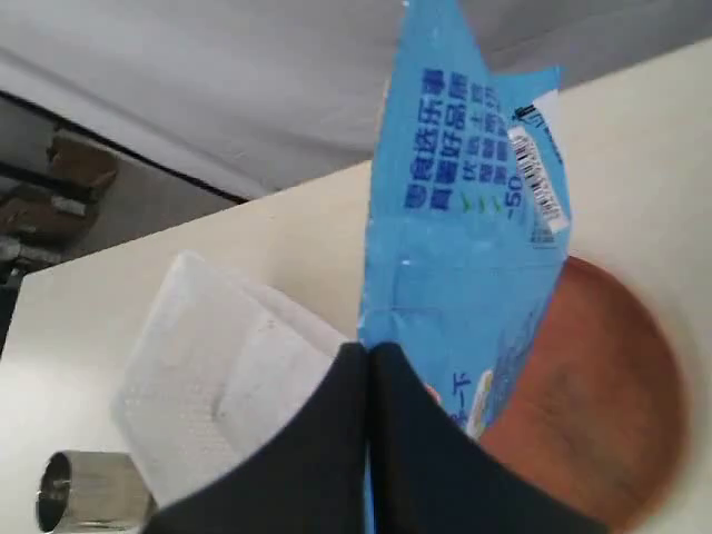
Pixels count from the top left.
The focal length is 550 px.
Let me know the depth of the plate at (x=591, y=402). The plate at (x=591, y=402) sits about 281 millimetres away.
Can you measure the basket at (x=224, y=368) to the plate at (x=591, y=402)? The distance is about 311 millimetres.
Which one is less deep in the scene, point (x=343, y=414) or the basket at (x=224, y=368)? Point (x=343, y=414) is closer to the camera.
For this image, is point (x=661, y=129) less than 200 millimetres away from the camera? No.
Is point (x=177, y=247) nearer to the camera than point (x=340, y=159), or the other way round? Point (x=177, y=247) is nearer the lens.
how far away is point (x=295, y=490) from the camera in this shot Its depth is about 62 millimetres.
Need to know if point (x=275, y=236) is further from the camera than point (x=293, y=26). No.
